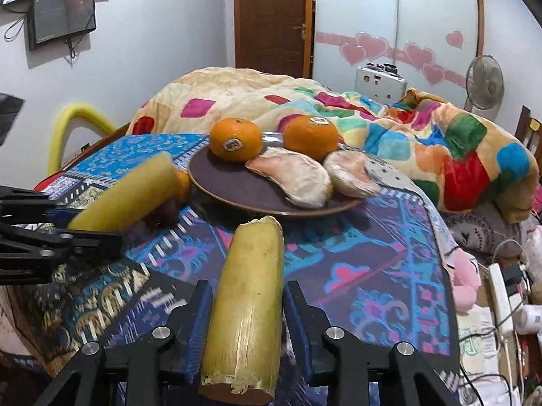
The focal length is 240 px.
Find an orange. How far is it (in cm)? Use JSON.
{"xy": [236, 140], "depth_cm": 23.9}
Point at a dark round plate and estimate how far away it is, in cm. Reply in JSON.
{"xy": [232, 184], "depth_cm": 23.8}
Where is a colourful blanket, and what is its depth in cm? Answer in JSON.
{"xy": [418, 126], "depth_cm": 60.2}
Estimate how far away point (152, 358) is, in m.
0.063
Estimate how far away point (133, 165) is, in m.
0.301
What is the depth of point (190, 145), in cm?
34.3
